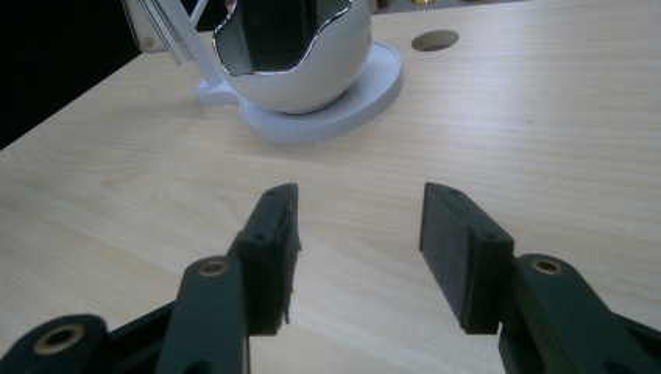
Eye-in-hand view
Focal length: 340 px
### What's the distance to pixel (100,88) from the camera position, in centimeters?
57.8

### When you look at this picture and think about how far things are from the camera, which would you say is nearer, pixel (172,123) or pixel (356,81)?
pixel (356,81)

### Checking: how far is pixel (479,74) from my camera right now, in centimeters?
29.5

### Pixel (120,179) or pixel (161,271), farther from camera?
pixel (120,179)

